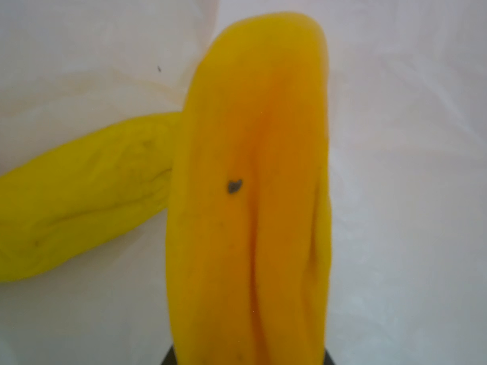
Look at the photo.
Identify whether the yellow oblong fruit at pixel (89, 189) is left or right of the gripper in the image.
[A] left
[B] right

A

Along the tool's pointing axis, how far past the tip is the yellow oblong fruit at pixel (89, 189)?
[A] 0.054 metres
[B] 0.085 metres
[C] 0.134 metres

A

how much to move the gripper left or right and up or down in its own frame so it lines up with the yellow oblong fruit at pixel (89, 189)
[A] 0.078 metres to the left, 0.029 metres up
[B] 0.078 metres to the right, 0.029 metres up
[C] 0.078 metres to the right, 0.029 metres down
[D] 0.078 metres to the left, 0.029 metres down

A

